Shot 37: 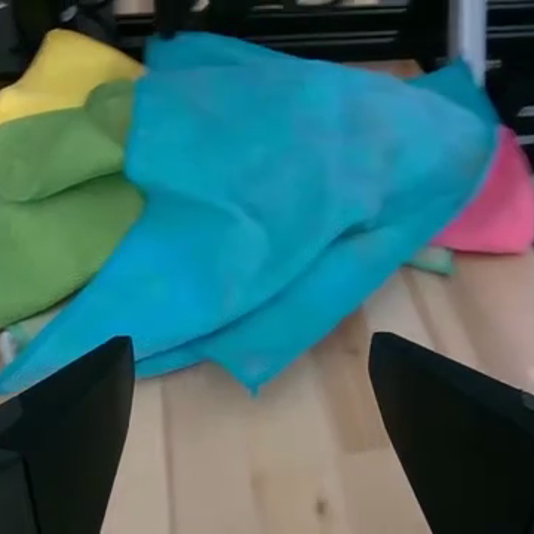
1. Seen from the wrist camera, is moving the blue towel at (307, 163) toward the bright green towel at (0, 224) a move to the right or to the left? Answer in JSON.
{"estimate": "left"}
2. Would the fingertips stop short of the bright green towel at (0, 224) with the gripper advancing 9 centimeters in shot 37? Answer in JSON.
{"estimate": true}
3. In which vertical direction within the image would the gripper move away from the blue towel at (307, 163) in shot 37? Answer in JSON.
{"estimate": "down"}
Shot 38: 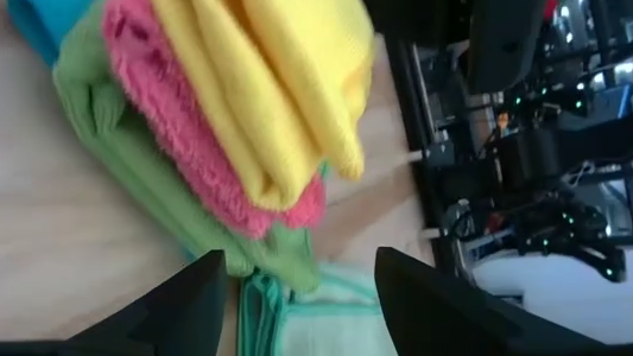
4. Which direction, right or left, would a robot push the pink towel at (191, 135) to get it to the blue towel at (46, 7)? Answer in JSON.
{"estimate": "left"}
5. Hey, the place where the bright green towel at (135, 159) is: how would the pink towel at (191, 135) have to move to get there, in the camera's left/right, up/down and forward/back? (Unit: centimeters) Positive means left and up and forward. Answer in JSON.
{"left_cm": 2.5, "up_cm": -0.6, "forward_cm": 1.7}
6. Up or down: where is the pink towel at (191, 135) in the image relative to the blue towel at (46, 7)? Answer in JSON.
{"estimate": "down"}
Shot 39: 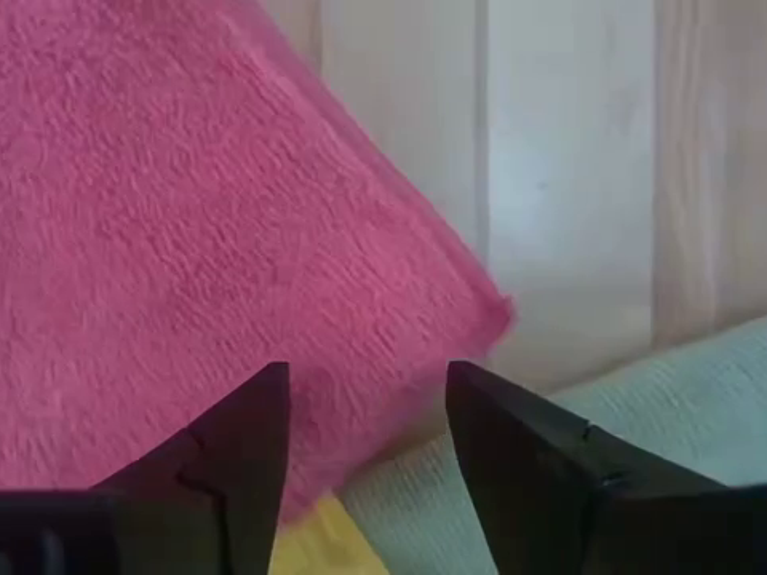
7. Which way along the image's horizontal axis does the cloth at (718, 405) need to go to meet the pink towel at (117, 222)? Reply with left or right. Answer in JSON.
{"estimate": "left"}
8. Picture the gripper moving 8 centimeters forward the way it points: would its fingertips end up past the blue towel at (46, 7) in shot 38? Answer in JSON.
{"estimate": true}
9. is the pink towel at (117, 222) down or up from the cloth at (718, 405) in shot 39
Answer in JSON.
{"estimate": "up"}
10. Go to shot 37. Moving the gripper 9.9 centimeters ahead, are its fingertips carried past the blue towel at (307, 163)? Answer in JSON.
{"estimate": false}
